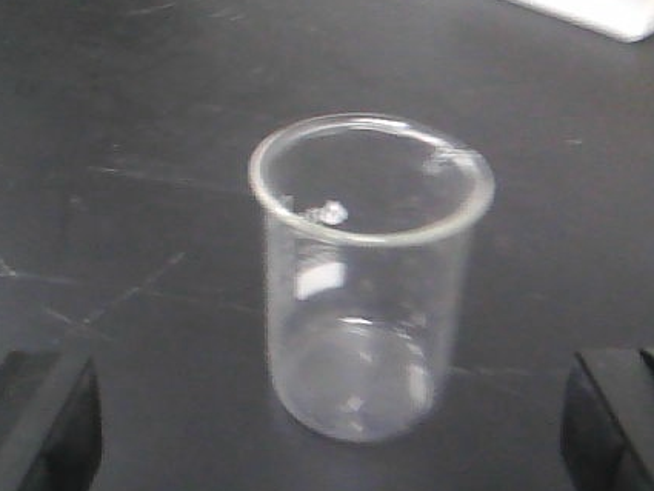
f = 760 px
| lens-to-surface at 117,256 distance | 27.0 cm. |
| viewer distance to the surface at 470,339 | 24.8 cm. |
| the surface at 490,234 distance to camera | 29.2 cm. |
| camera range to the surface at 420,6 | 47.6 cm. |
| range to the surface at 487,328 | 25.3 cm. |
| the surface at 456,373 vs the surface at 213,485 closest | The surface at 213,485. |
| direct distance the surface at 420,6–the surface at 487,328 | 28.7 cm. |
